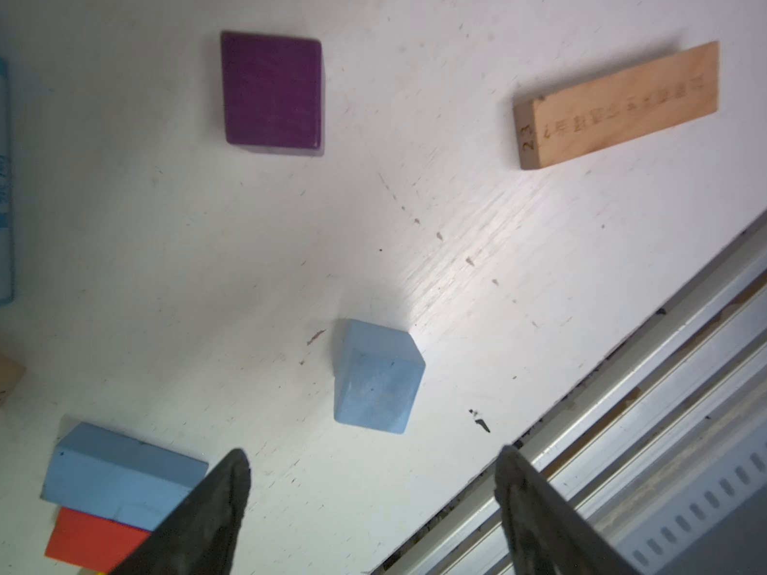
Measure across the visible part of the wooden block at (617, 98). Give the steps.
Real size ≈ 2.4 cm
Edges: (610, 75), (631, 139)
Apparent size = √((631 - 610)² + (139 - 75)²) = 67 px
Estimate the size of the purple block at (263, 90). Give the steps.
Real size ≈ 2.9 cm
Edges: (223, 90), (321, 91)
Apparent size = √((321 - 223)² + (91 - 90)²) = 98 px
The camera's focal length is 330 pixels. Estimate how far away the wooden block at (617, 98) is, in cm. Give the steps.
Depth = focal length × real size / apparent size = 330 × 2.4 / 67 = 11.8 cm
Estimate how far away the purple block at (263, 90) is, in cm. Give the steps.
Depth = focal length × real size / apparent size = 330 × 2.9 / 98 = 9.8 cm
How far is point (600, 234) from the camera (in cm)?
15.1
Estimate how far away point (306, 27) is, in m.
0.12
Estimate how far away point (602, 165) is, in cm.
14.3
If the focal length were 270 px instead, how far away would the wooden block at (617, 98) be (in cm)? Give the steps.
Depth = focal length × real size / apparent size = 270 × 2.4 / 67 = 9.7 cm
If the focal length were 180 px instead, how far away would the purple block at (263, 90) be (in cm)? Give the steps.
Depth = focal length × real size / apparent size = 180 × 2.9 / 98 = 5.3 cm
